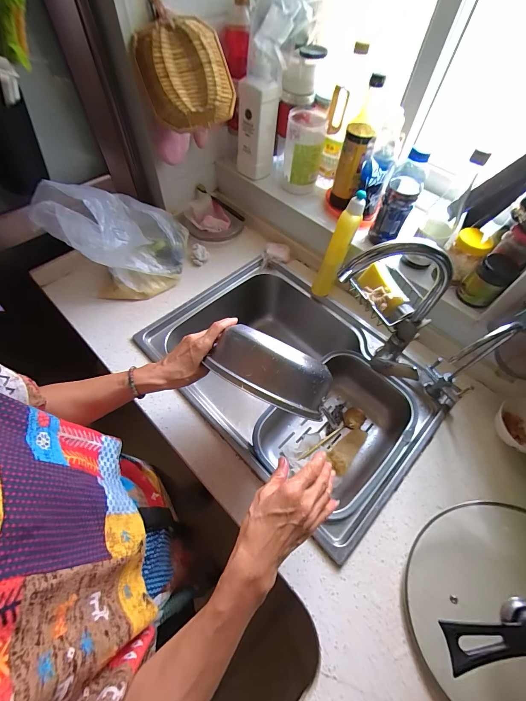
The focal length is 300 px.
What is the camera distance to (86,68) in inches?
27.53

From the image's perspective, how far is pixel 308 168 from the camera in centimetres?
77.4

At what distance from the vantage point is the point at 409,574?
0.493m

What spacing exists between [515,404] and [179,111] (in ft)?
2.995

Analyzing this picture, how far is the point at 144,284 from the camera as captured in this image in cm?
76.7

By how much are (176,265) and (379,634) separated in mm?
834

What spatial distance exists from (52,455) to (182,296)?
0.553 metres

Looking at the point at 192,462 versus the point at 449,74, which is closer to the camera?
the point at 192,462

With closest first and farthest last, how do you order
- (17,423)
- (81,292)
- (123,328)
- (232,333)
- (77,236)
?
(17,423), (232,333), (77,236), (123,328), (81,292)

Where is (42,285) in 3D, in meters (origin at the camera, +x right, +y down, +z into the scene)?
(-0.576, -0.170, 0.779)

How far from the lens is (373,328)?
754mm

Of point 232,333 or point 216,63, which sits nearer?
point 232,333

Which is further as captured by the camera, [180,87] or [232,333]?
[180,87]

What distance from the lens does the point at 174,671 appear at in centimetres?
27.6

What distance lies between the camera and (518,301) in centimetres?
54.1

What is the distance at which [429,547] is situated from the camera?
20.16 inches

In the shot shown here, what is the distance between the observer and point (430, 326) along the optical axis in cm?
69.8

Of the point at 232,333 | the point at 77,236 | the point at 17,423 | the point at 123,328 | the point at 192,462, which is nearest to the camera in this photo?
the point at 17,423

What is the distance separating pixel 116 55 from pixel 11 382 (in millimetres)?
726

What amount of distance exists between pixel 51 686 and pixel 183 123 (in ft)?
2.729

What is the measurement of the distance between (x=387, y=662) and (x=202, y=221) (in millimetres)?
1018

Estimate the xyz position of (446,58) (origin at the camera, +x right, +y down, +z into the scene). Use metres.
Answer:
(0.409, -0.651, 0.666)

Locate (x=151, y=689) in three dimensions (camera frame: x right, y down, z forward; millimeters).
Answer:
(-102, 311, 274)
